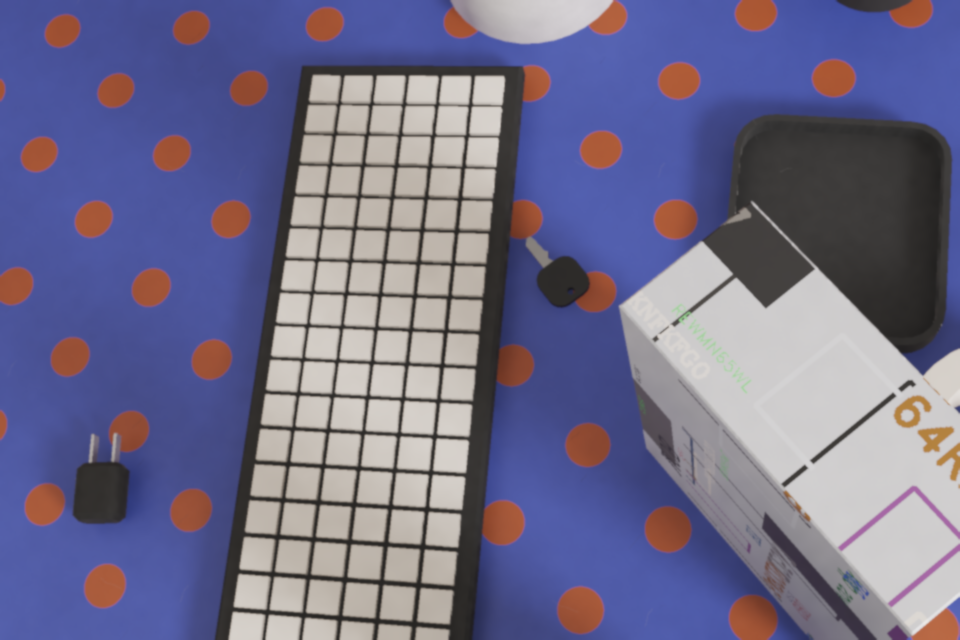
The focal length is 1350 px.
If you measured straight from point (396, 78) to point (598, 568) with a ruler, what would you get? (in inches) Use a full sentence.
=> Measured point to point, point (396, 78) and point (598, 568) are 11.7 inches apart.
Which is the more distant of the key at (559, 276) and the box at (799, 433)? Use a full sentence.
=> Between the key at (559, 276) and the box at (799, 433), the one lying at greater depth is the key.
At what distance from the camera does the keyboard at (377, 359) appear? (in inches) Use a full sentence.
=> The camera is separated from the keyboard at (377, 359) by 28.0 inches.
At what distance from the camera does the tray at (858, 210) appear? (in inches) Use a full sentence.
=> From the lens, the tray at (858, 210) is about 27.9 inches away.
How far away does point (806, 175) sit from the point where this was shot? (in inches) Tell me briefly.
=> Point (806, 175) lies at roughly 28.4 inches from the camera.
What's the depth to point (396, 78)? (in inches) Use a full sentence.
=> From where the picture was taken, point (396, 78) is about 30.1 inches away.
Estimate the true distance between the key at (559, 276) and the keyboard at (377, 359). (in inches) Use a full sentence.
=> The estimated distance from the keyboard at (377, 359) to the key at (559, 276) is 4.2 inches.
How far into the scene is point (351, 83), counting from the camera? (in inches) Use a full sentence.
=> The distance from the camera to point (351, 83) comes out to 30.2 inches.
